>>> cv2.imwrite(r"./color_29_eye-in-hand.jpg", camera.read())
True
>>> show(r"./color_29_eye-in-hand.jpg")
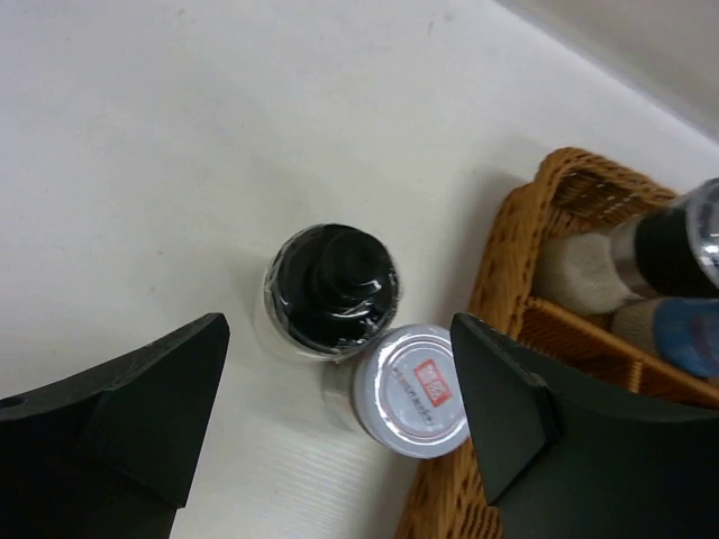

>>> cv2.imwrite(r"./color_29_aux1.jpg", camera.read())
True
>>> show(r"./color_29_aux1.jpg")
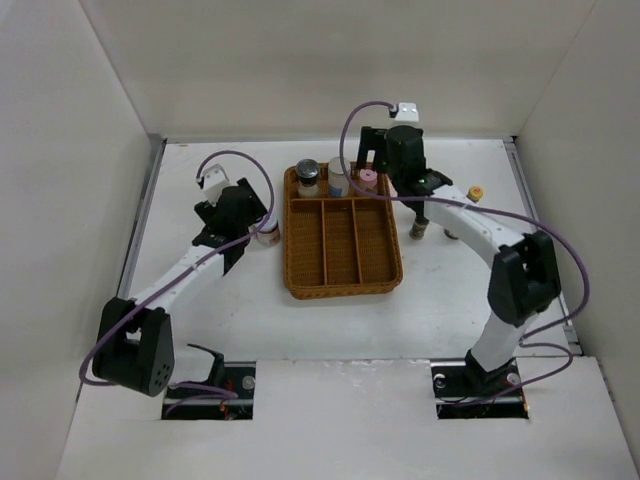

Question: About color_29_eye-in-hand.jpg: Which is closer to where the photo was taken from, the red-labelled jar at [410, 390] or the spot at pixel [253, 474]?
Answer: the red-labelled jar at [410, 390]

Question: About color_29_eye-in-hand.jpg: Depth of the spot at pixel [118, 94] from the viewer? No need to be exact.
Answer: approximately 29cm

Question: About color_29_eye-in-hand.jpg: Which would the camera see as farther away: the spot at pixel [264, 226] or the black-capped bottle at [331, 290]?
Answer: the spot at pixel [264, 226]

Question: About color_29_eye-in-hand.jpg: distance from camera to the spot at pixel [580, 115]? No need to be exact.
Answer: approximately 39cm

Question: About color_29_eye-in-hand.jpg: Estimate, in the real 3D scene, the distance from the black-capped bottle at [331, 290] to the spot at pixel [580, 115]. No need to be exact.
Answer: approximately 35cm

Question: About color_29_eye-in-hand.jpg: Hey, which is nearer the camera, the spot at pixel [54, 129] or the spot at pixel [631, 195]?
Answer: the spot at pixel [54, 129]

